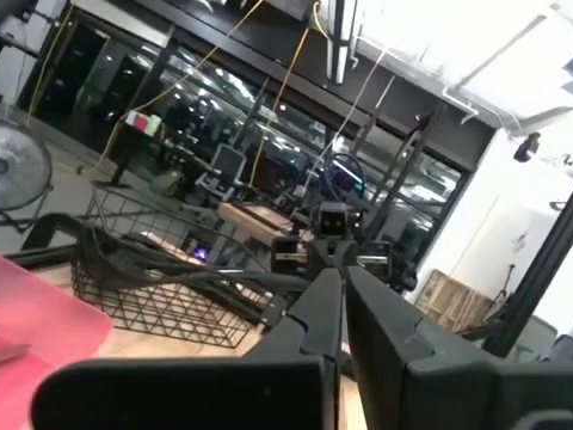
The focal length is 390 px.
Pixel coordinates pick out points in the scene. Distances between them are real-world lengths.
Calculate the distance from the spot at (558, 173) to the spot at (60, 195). Approximately 5.51 m.
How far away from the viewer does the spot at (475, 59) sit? 3.95 m, roughly.
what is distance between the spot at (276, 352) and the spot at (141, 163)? Around 5.19 m, point to point.
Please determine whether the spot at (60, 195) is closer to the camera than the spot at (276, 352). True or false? false
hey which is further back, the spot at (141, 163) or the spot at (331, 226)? The spot at (141, 163) is more distant.
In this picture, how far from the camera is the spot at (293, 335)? Around 0.07 m.
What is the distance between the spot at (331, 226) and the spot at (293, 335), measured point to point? That's roughly 0.56 m.
